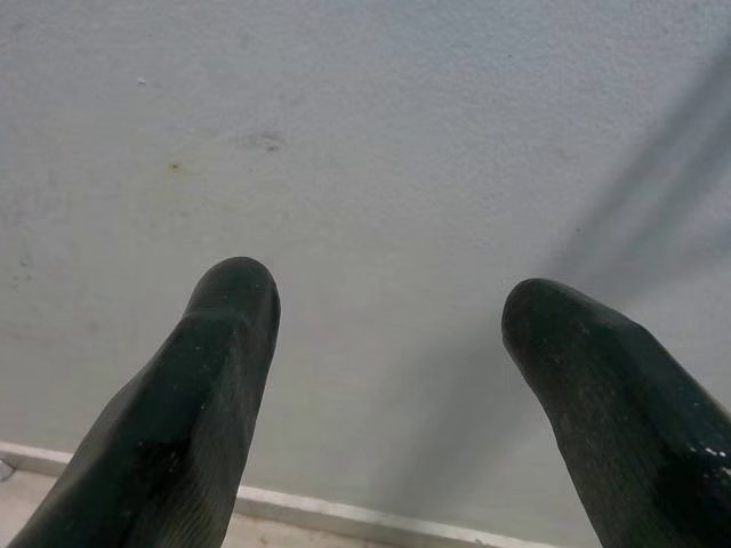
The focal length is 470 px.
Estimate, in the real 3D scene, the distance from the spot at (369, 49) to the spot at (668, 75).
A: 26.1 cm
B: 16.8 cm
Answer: B
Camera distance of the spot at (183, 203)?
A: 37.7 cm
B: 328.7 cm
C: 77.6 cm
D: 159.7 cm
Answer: A
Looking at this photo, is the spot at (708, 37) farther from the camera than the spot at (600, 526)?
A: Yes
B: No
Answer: A
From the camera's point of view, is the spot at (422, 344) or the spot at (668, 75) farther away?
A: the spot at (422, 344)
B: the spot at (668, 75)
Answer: A
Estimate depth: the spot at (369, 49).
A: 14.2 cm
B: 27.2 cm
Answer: B
